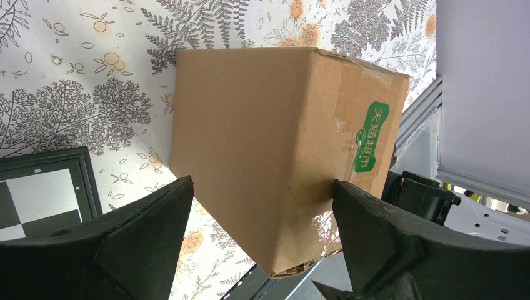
**Can I get the width of the box?**
Around 11.6 centimeters, I'd say.

**i need the depth for the green label**
Depth: 15.5 centimeters.

